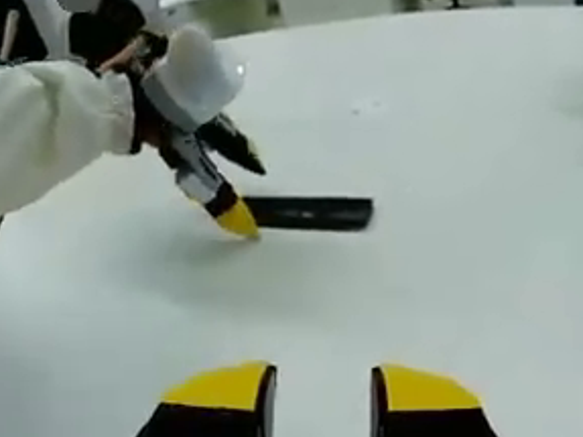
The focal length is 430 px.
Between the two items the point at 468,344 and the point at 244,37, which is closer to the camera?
the point at 468,344

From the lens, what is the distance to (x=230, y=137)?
16.10 inches

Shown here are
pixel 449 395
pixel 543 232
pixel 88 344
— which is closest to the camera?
pixel 449 395

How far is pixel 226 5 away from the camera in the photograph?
298.3 centimetres

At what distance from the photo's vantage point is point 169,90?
32.7 centimetres

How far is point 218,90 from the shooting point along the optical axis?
1.083ft

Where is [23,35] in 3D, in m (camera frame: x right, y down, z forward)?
(-1.512, -0.942, 1.879)

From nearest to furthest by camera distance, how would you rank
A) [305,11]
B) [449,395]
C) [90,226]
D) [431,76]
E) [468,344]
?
[449,395], [468,344], [90,226], [431,76], [305,11]

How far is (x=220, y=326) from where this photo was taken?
1.139ft

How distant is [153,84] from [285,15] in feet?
8.208

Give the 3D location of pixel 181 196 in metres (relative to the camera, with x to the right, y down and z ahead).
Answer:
(-0.139, -0.026, 0.531)

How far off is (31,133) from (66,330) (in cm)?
20.6

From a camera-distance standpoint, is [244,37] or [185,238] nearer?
[185,238]

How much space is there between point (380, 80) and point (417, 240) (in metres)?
0.387

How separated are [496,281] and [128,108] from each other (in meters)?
0.326

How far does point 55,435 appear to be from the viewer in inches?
11.13

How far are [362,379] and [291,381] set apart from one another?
1.96 inches

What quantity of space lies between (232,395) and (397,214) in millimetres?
331

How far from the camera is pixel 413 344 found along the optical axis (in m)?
0.287

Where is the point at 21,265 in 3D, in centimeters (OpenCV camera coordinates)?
(-36.3, 7.5, 49.6)

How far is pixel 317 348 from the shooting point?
0.307 m

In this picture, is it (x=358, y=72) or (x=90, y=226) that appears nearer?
(x=90, y=226)

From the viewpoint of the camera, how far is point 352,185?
1.490 ft
